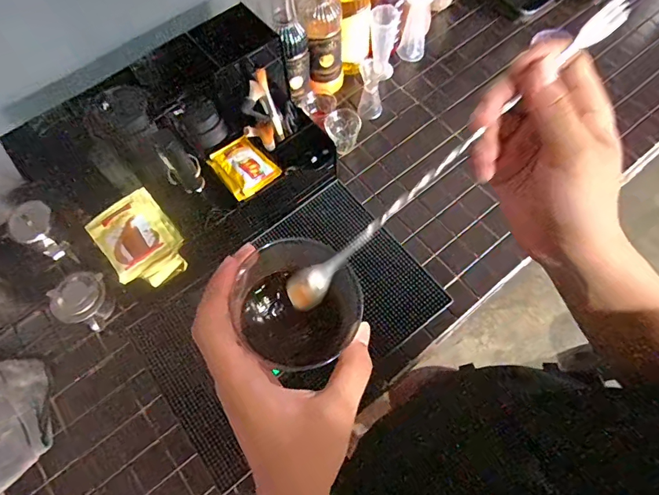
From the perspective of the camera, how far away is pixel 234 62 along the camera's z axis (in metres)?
0.649

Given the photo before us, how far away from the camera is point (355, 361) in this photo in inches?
10.13

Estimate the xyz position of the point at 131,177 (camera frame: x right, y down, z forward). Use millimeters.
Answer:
(-299, -106, 633)

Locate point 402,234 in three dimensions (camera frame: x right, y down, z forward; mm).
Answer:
(128, -23, 730)

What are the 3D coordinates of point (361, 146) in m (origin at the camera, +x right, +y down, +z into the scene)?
(0.060, -0.191, 0.794)

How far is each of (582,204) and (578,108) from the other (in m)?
0.055

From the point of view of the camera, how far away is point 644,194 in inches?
59.08

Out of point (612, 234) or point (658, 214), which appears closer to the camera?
point (612, 234)

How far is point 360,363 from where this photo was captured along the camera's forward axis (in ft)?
0.846

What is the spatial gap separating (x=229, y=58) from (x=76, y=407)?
58.4cm

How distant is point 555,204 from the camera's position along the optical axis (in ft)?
0.812

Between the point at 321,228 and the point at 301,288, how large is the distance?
19.11 inches

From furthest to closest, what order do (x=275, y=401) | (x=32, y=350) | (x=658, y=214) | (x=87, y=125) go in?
(x=658, y=214) → (x=32, y=350) → (x=87, y=125) → (x=275, y=401)

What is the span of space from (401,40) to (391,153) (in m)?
0.264

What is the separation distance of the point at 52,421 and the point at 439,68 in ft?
3.032

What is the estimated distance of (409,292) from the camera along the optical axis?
2.218ft

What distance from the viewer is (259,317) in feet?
1.028

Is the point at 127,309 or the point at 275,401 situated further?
the point at 127,309

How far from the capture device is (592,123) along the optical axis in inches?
9.38

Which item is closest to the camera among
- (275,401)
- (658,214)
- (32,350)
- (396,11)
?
(275,401)

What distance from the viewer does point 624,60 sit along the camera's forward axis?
90.8cm

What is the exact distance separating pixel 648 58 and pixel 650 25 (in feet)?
0.449
